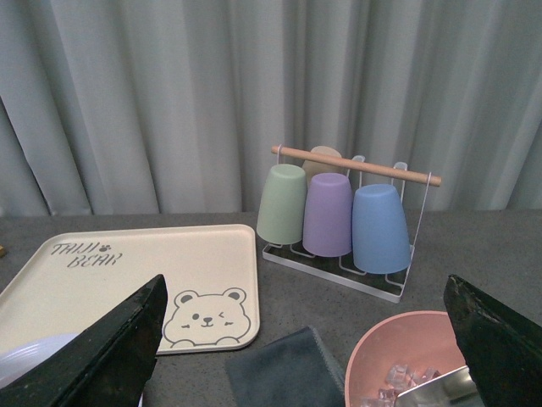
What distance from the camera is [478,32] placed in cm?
55.6

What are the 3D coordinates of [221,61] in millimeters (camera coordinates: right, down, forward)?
(-85, -248, 570)

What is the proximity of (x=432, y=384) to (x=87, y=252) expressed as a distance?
22.24 inches

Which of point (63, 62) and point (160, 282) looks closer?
point (160, 282)

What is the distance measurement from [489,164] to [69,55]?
80.4 centimetres

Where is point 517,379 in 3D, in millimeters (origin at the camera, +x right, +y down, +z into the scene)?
(55, 38, 74)

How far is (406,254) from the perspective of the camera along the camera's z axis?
44.5 centimetres

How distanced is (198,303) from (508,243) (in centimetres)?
55.6

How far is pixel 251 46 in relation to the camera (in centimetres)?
57.4

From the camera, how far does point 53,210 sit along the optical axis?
70.7 cm

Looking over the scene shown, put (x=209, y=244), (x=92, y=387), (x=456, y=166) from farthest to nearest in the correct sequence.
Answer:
(x=456, y=166), (x=209, y=244), (x=92, y=387)

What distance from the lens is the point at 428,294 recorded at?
499mm

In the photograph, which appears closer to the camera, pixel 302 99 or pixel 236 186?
pixel 302 99

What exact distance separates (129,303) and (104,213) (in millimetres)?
716

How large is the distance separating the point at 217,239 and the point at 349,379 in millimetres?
393

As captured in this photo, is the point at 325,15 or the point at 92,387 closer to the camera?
the point at 92,387

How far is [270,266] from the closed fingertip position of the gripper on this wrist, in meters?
0.47

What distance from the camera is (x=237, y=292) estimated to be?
1.660ft

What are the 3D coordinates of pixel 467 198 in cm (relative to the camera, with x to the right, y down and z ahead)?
(42.5, -1.9, 72.8)

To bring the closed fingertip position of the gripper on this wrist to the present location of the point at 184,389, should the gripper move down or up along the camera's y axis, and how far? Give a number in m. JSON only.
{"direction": "down", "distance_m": 0.183}

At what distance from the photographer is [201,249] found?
23.61 inches

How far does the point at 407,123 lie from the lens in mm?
646

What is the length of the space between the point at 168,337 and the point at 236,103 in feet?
1.36

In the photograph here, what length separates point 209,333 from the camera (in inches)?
17.34

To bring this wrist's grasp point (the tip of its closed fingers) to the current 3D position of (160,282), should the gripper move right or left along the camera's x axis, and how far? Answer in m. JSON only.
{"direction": "left", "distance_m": 0.039}

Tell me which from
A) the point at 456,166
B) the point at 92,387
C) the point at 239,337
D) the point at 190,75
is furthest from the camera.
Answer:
the point at 456,166

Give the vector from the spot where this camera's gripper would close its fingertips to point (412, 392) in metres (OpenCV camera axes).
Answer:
(0.121, 0.147, 0.206)
